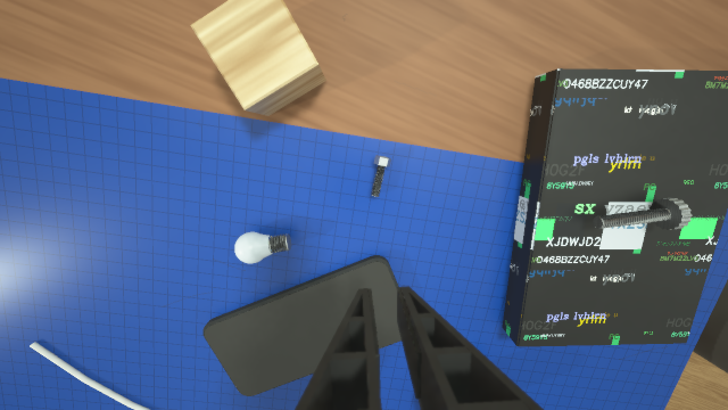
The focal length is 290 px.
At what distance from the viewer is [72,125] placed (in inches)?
7.05

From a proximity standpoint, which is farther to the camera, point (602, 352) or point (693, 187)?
point (602, 352)

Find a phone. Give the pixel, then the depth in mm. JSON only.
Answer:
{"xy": [299, 326], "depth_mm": 208}

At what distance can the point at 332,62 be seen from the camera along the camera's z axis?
17.6cm

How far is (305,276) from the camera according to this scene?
0.208m

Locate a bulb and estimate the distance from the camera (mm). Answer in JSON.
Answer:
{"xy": [261, 246], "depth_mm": 183}

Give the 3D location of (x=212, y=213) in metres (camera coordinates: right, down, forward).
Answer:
(-0.103, 0.006, 0.195)

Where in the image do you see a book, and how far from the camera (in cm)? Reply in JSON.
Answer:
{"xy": [609, 170], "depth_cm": 17.5}

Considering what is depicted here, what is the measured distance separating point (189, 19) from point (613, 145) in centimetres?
26.2

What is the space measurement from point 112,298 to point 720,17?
1.456ft

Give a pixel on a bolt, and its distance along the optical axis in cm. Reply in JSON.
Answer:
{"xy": [379, 173], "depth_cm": 18.6}

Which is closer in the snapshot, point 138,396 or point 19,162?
point 19,162

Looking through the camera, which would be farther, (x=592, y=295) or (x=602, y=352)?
(x=602, y=352)

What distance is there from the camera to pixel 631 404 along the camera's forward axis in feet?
0.807

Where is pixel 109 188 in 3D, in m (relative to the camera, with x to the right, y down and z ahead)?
(-0.167, -0.011, 0.189)

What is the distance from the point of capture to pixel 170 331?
21.5 centimetres

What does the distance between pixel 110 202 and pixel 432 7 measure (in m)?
0.240

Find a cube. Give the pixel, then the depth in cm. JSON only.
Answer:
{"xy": [259, 52], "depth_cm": 13.5}

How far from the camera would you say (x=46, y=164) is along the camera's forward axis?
18.4 centimetres

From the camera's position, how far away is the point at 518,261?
0.201 metres

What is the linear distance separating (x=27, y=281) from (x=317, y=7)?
27.2 centimetres

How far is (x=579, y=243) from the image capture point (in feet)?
0.610
